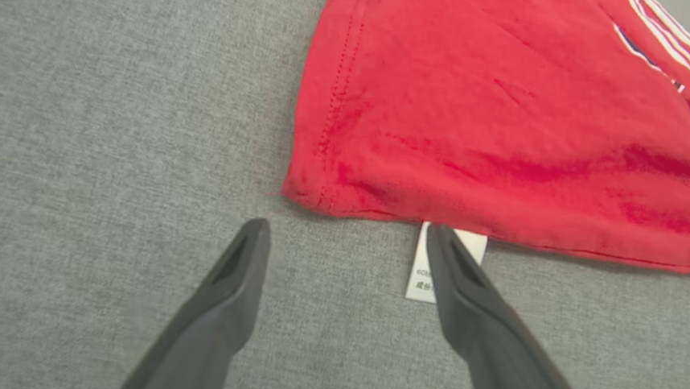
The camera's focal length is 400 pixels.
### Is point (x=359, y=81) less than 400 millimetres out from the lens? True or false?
True.

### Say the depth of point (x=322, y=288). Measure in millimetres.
Estimated at 143 millimetres.

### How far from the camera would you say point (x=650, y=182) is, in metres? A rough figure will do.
I'd say 0.20 metres.

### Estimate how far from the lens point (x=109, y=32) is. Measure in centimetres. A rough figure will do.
About 14 centimetres from the camera.

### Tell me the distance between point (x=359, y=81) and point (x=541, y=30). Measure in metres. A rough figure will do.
It's about 0.10 metres.

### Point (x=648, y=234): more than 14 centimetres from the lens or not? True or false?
True.

